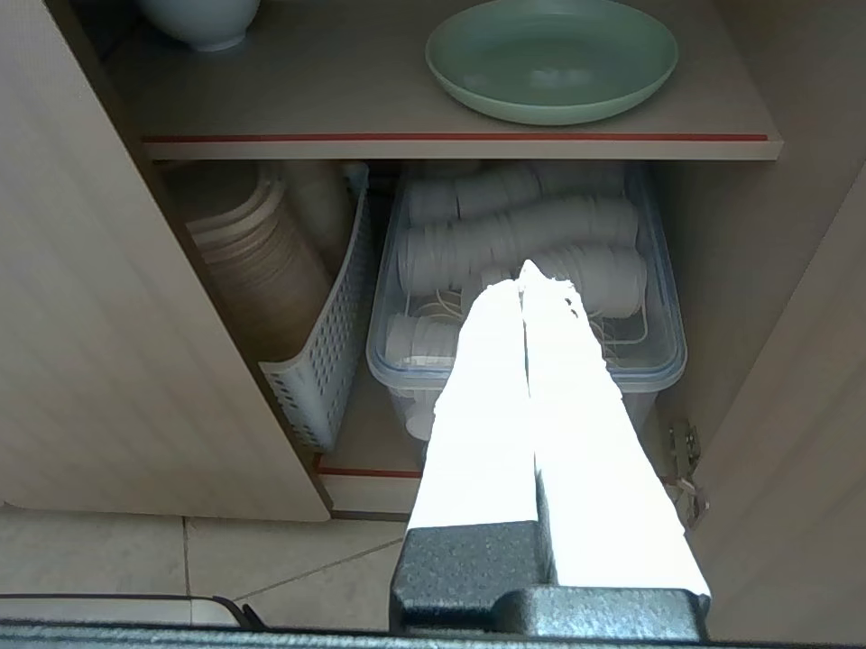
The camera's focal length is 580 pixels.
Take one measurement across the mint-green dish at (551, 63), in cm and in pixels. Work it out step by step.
Real span ≈ 20.0 cm
Opposite edges: (428, 63), (677, 63)
Apparent span = 677 - 428 = 249 px
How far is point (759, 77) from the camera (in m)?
0.464
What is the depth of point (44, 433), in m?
0.572
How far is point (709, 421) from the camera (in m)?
0.574
